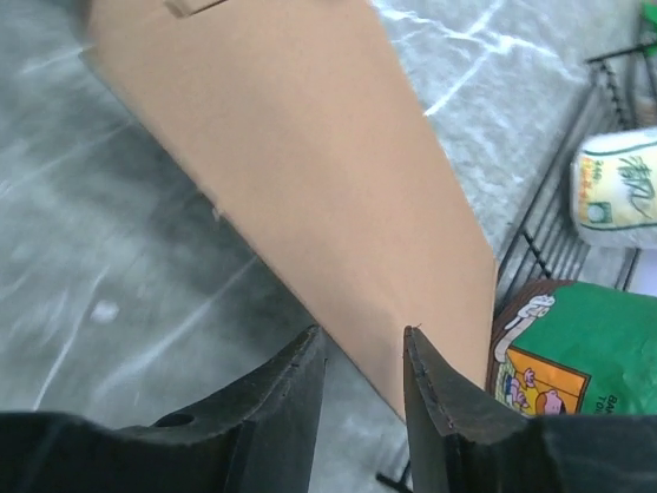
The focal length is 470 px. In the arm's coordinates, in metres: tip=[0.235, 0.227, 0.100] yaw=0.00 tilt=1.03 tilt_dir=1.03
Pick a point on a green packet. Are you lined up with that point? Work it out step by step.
Green packet: at (576, 347)
Spot straight below the gripper: (356, 336)
Offset right in the image ~ 0.178 m
Offset up in the image ~ -0.028 m
Image right, in the arm's axes = (cos(yaw), sin(yaw)) = (cos(0.00), sin(0.00)) = (1.000, 0.000)
Image up, in the arm's axes = (-sin(yaw), cos(yaw)) = (0.000, 1.000)
Move = offset right * image right + offset up * image up = 0.178 * (1.000, 0.000) + (-0.028) * (0.000, 1.000) = (0.178, -0.028) m
New position = tip + move = (0.235, 0.227) + (0.178, -0.028) = (0.413, 0.199) m
Distance to move = sqrt(0.178**2 + (-0.028)**2) = 0.180 m
Lined up (within 0.02 m)? 0.180 >= 0.02, so no
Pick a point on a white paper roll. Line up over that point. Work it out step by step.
White paper roll: at (646, 185)
Spot straight below the gripper: (356, 336)
Offset right in the image ~ 0.297 m
Offset up in the image ~ 0.081 m
Image right, in the arm's axes = (cos(yaw), sin(yaw)) = (cos(0.00), sin(0.00)) = (1.000, 0.000)
Image up, in the arm's axes = (-sin(yaw), cos(yaw)) = (0.000, 1.000)
Move = offset right * image right + offset up * image up = 0.297 * (1.000, 0.000) + 0.081 * (0.000, 1.000) = (0.297, 0.081) m
New position = tip + move = (0.235, 0.227) + (0.297, 0.081) = (0.532, 0.308) m
Distance to move = sqrt(0.297**2 + 0.081**2) = 0.308 m
Already lined up (within 0.02 m)? 0.308 >= 0.02, so no
